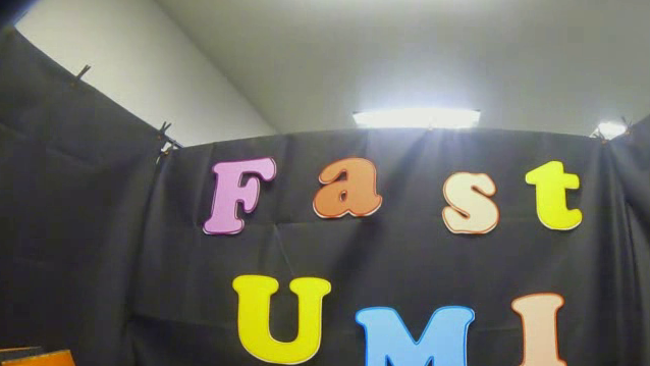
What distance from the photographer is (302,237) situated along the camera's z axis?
100.7 centimetres

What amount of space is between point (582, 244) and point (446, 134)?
2.037 feet

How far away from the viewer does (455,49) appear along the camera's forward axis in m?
2.053

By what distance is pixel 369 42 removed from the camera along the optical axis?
2162mm

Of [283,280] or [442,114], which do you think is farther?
[442,114]

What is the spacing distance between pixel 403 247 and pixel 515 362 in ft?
1.664

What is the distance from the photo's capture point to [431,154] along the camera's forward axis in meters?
1.054

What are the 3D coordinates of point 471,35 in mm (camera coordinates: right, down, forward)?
(881, -1211, 1879)

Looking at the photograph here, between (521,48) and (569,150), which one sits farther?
(521,48)

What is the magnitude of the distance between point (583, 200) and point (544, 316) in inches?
18.16

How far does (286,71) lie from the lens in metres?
2.560

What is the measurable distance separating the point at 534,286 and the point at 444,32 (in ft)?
6.371

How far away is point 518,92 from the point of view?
7.428ft

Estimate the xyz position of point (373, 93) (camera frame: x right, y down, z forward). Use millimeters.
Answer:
(371, -887, 2717)

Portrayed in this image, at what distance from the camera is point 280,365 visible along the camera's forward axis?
0.832 m

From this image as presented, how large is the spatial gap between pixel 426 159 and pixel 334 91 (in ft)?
6.251

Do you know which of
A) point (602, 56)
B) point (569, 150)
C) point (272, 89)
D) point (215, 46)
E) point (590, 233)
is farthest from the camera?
point (272, 89)

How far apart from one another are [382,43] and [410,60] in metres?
0.277

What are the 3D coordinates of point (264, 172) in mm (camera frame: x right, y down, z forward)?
(-216, -47, 1154)

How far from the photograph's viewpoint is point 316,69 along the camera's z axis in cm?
251.3

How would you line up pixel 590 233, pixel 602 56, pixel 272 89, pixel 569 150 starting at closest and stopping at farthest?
pixel 590 233
pixel 569 150
pixel 602 56
pixel 272 89

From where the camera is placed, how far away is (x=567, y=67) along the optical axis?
71.42 inches

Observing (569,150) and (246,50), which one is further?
(246,50)
